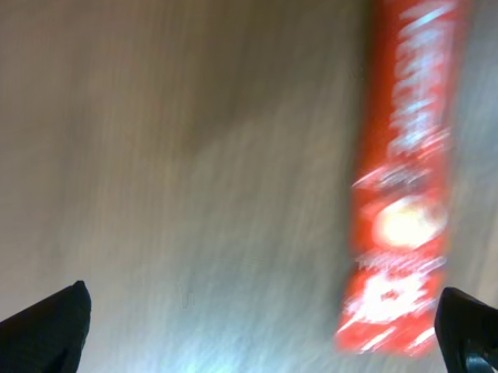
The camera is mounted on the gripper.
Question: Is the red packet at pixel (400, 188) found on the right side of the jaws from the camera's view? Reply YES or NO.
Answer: YES

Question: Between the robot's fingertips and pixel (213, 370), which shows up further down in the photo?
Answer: Pixel (213, 370).

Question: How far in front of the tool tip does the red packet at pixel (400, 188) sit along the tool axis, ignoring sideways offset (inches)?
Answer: Approx. 1.5 in.

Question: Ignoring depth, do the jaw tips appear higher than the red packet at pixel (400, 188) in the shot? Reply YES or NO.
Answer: NO.

